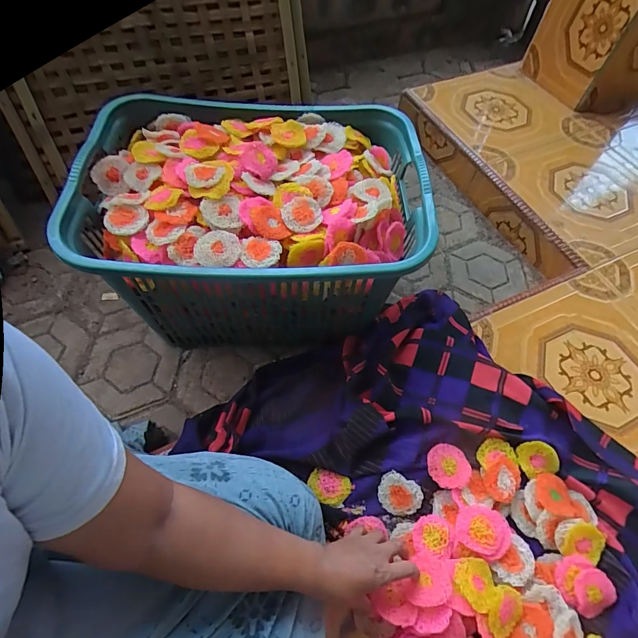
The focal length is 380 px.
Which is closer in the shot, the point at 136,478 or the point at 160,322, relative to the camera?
the point at 136,478

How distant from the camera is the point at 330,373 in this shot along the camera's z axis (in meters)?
0.692

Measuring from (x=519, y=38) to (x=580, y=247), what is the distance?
1.067m

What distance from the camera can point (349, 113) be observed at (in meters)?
0.751

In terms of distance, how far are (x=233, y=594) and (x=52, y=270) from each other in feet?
2.656

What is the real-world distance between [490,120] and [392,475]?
1.013 m

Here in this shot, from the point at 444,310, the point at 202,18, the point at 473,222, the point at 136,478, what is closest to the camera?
the point at 136,478

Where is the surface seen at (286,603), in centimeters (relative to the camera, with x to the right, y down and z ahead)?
(-3.8, 32.9, 44.4)

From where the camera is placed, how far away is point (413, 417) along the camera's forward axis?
0.627 metres

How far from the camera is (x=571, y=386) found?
2.366 feet

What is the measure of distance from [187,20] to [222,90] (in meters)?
0.152

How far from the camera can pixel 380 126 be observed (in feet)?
2.493

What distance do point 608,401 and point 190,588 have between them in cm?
74.6

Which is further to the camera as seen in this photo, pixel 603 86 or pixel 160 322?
pixel 603 86

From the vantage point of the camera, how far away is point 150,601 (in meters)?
0.382

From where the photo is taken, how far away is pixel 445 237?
1004 mm

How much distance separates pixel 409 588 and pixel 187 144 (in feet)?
2.535

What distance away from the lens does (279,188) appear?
63.0 centimetres

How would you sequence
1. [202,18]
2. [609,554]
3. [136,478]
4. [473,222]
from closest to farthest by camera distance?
[136,478], [609,554], [202,18], [473,222]

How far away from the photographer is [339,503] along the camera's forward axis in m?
0.598

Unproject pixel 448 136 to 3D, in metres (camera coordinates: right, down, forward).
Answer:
(0.366, -0.514, 1.081)

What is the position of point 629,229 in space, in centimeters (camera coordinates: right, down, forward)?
(74.2, -21.4, 91.6)

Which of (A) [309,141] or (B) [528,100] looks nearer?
(A) [309,141]
